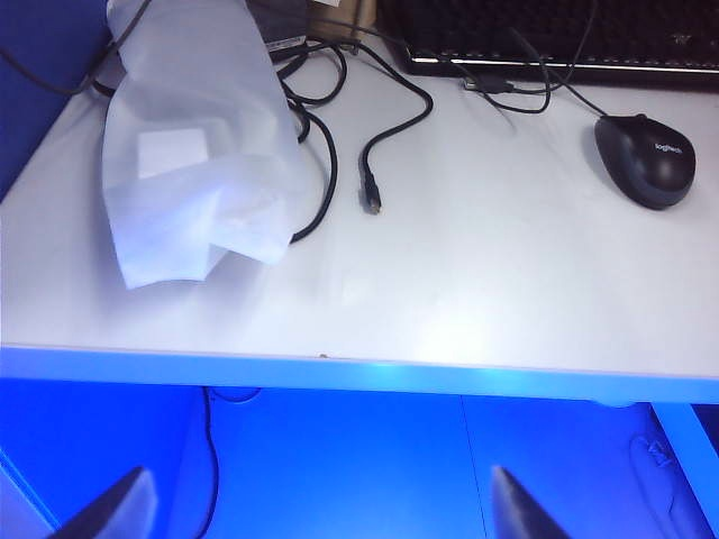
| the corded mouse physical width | 2.4 in |
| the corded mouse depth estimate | 14.2 in |
